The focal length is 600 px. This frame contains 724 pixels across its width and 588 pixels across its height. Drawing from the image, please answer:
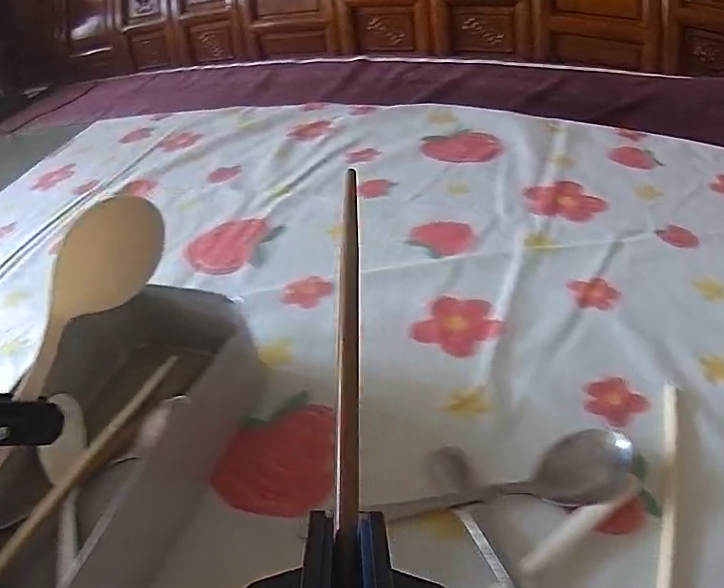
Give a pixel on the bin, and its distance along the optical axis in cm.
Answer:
(155, 527), 25.7 cm

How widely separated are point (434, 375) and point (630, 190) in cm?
27.9

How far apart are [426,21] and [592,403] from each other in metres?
1.122

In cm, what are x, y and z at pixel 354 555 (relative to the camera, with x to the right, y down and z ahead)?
(-0.1, 5.1, 11.0)

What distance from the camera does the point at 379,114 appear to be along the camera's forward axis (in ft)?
2.200

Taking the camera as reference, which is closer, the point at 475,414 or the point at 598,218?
the point at 475,414

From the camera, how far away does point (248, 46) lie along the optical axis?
1.418 metres

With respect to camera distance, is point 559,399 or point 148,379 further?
point 148,379

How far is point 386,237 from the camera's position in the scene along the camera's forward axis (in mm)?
464

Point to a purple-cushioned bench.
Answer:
(446,81)

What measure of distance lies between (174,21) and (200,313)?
141.0 cm

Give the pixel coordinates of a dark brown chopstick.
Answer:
(346, 352)

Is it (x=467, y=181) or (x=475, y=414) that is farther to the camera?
(x=467, y=181)

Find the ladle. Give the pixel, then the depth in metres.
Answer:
(102,275), 0.248 metres

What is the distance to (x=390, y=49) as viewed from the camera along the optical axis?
50.46 inches

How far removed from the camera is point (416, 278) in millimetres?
416

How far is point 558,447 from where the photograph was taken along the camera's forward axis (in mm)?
286

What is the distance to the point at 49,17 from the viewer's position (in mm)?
1635

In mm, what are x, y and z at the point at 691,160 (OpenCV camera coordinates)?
(326, -144, 525)

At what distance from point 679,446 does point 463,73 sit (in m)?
0.961

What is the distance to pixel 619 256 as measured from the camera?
411 millimetres
